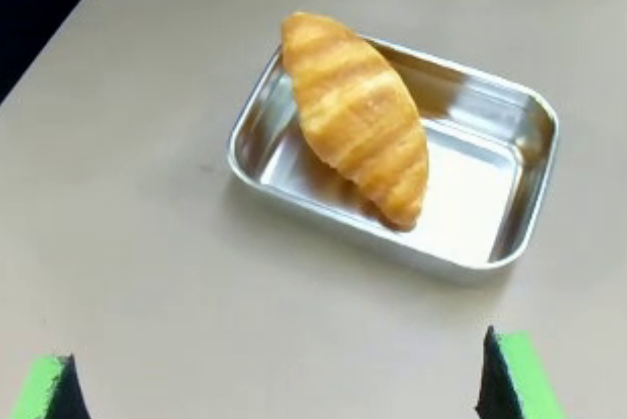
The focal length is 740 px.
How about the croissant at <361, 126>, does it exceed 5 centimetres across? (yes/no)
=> Yes
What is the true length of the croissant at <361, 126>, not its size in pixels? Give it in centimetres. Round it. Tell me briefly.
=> Judging from the image, the croissant at <361, 126> is about 12 centimetres long.
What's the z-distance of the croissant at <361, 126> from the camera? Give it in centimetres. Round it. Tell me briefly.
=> The croissant at <361, 126> is at a depth of 42 centimetres.
